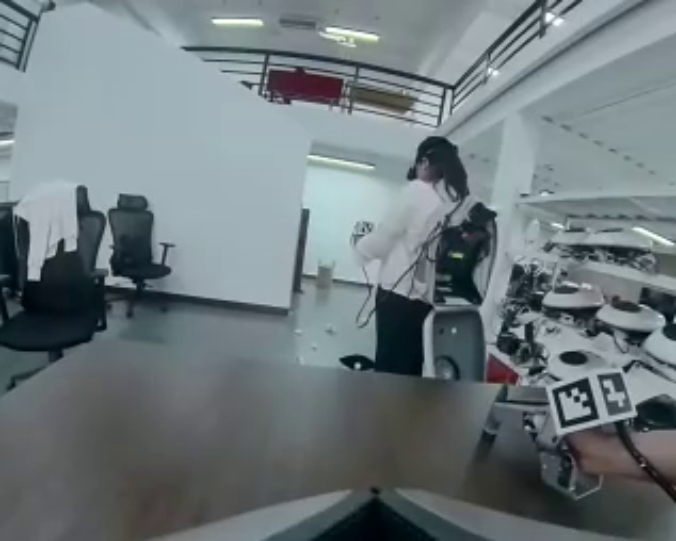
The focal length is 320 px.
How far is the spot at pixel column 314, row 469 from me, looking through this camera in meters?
0.33 metres
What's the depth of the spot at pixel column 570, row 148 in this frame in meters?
3.20 metres
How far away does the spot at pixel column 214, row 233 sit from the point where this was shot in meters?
3.45 metres
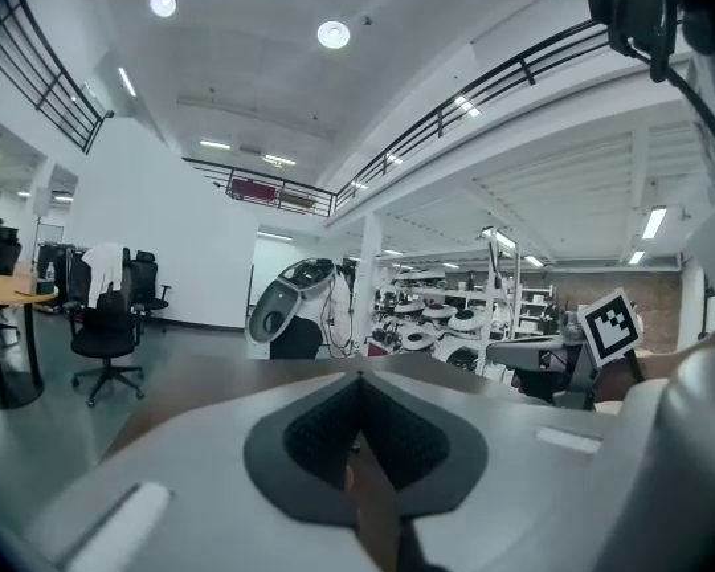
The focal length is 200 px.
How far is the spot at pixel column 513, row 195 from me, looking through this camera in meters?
2.23 metres
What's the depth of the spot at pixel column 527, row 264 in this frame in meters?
4.42 metres
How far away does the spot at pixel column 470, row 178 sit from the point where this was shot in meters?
1.81 metres
